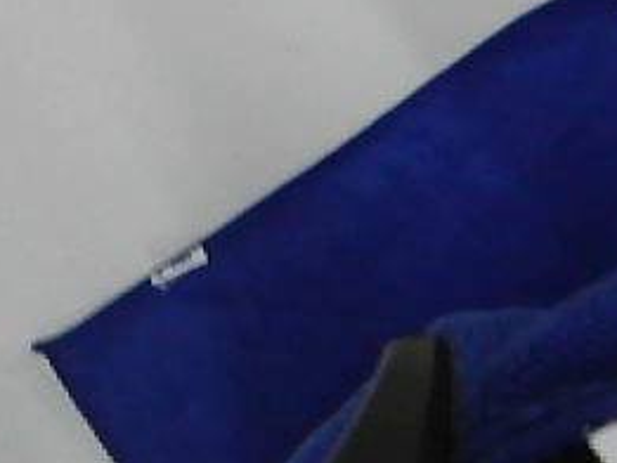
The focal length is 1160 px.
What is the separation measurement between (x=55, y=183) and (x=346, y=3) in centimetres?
17.0

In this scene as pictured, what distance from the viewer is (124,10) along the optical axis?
1.954 ft

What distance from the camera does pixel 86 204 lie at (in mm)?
563

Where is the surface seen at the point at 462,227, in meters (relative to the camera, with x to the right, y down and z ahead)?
(0.073, -0.001, 0.552)

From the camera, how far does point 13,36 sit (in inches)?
23.20

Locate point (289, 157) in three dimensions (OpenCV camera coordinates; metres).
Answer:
(-0.009, -0.036, 0.572)

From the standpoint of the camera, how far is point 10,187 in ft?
1.853

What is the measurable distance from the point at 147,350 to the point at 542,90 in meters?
0.226

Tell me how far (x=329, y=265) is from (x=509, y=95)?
0.412 feet

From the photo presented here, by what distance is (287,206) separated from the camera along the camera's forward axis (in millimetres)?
555

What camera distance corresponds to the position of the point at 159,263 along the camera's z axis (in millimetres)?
555

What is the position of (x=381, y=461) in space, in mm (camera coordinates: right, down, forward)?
(6, 18, 92)

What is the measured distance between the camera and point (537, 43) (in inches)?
22.91

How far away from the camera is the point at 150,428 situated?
0.527m

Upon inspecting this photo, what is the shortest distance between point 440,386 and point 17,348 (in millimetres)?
460

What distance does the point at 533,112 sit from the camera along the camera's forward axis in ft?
1.873
